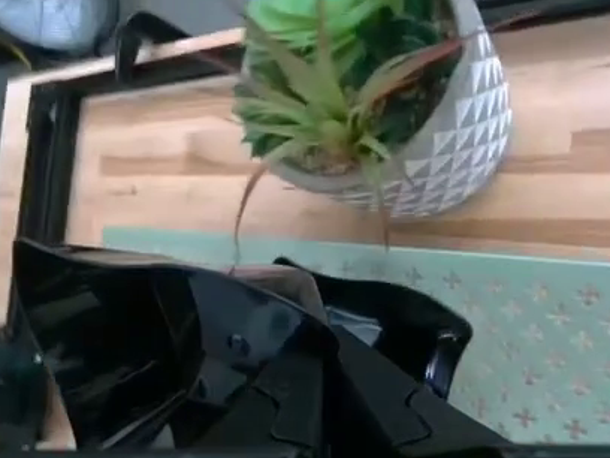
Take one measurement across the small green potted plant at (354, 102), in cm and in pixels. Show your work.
Real span: about 14.8 cm
Edges: (235, 107), (505, 96)
Apparent span = sqrt((505 - 235)^2 + (107 - 96)^2) = 270 px
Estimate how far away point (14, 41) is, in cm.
167.2
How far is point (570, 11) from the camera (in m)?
0.297
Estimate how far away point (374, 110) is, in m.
0.212
